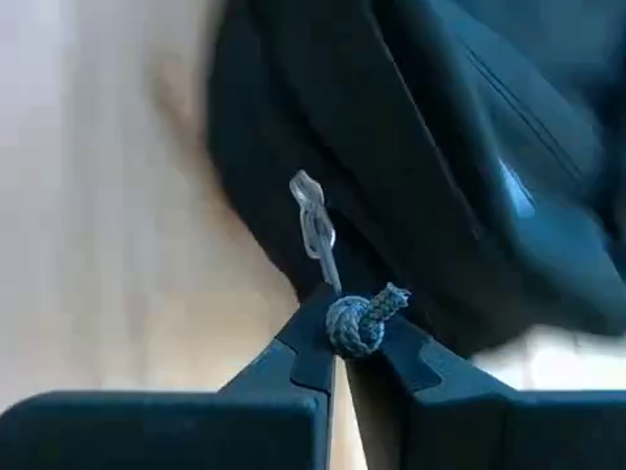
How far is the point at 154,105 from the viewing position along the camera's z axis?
0.226 metres

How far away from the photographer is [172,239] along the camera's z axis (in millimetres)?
221

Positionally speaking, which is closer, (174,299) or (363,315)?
(363,315)

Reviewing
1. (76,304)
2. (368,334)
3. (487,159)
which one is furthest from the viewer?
(76,304)

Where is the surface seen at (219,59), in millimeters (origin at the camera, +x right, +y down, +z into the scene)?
(-50, -94, 228)

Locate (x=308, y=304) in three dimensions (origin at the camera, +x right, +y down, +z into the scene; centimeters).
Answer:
(-0.1, 1.5, 9.3)

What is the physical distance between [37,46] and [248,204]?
0.435 feet

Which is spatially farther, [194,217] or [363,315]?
[194,217]

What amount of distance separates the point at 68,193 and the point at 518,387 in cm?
28.7

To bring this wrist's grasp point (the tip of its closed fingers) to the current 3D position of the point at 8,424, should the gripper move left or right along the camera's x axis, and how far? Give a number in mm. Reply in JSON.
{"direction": "left", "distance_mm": 35}

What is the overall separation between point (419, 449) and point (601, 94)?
0.901ft

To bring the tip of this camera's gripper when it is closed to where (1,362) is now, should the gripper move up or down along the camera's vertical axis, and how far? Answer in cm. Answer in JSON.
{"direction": "down", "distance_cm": 3.9}

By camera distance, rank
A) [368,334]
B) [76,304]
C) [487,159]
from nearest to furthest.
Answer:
1. [368,334]
2. [487,159]
3. [76,304]

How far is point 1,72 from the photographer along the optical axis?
206 millimetres

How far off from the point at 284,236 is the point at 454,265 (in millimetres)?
86

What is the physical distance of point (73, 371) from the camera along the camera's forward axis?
200mm

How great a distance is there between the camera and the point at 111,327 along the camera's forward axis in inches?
8.15

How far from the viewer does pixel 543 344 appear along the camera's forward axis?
0.282 m

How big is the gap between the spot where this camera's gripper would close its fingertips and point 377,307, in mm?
28

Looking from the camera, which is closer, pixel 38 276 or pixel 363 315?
pixel 363 315

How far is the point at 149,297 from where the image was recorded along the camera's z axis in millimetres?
214

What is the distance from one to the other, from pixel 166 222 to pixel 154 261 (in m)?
0.021

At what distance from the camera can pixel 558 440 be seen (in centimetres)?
3.8

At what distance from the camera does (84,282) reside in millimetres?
206

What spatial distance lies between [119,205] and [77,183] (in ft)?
0.073

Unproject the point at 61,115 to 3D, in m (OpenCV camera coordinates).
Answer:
(-0.127, -0.060, 0.212)

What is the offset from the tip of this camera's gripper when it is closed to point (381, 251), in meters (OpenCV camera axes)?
(0.022, -0.011, 0.088)
